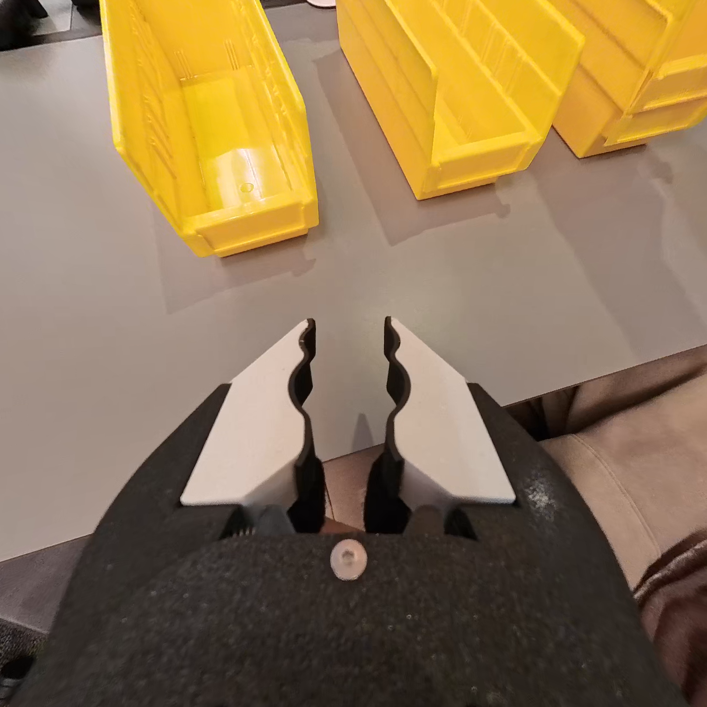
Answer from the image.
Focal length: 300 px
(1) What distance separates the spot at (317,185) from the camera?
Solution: 11.3 in
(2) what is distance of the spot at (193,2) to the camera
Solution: 11.6 in
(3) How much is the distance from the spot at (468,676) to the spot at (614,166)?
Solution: 16.3 in
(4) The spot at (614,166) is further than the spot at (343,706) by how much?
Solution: 10.0 in
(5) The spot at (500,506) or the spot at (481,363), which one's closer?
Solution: the spot at (500,506)
